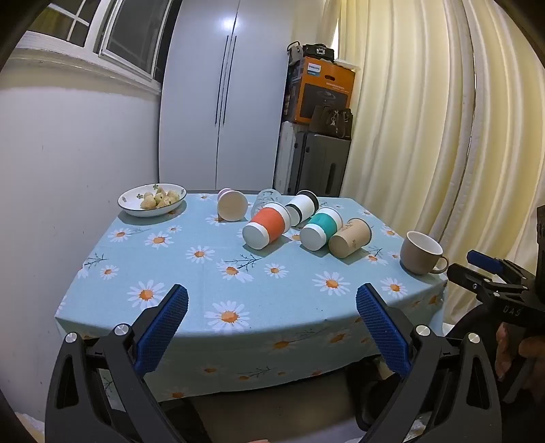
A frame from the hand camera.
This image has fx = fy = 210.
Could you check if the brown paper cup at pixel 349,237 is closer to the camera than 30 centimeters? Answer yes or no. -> no
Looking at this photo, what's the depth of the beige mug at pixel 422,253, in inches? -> It's about 14.0 inches away.
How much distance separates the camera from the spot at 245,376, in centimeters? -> Maybe 31.2 centimeters.
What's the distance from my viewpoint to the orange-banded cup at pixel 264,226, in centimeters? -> About 39.7 centimeters.
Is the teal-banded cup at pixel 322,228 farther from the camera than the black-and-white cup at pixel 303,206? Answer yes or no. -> no
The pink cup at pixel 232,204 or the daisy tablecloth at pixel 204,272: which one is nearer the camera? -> The daisy tablecloth is nearer the lens.
